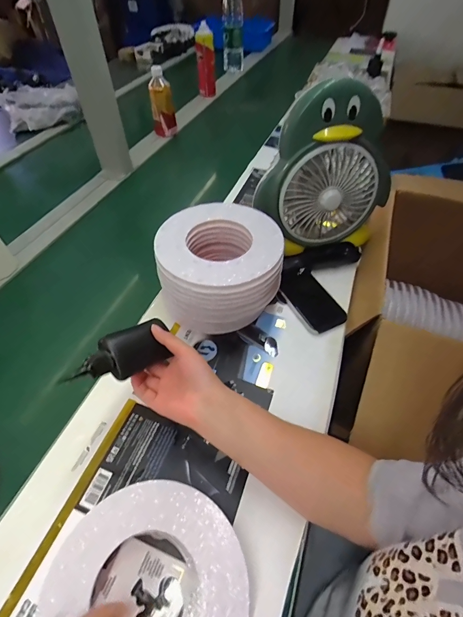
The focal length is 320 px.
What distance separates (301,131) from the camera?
0.537m

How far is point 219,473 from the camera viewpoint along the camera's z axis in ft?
1.357

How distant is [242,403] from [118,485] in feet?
0.624

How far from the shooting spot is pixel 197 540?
1.111 feet

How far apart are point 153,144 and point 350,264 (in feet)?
2.695

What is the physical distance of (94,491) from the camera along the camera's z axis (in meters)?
0.400

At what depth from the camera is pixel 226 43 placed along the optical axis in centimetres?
149.6

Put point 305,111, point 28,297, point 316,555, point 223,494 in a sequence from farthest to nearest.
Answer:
point 28,297 → point 305,111 → point 316,555 → point 223,494

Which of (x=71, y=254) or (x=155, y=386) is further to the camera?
(x=71, y=254)

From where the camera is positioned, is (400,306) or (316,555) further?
(400,306)

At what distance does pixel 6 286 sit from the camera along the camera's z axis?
2.029ft

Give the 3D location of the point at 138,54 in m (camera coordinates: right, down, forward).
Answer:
(-0.476, -1.307, 1.666)

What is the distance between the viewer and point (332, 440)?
393mm

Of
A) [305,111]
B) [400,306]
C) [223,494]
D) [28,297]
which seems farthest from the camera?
[400,306]

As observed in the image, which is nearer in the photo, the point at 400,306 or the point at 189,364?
the point at 189,364

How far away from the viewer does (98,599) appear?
0.333 metres

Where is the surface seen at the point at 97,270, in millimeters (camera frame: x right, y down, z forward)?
(-288, -81, 694)

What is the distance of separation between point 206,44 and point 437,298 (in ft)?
3.977

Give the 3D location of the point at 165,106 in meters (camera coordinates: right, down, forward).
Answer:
(-0.204, -0.623, 1.002)

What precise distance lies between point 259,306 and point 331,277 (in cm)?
18.9

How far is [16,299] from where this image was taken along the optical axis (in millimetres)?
632

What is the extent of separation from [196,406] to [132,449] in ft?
0.464

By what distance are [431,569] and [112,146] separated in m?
1.010
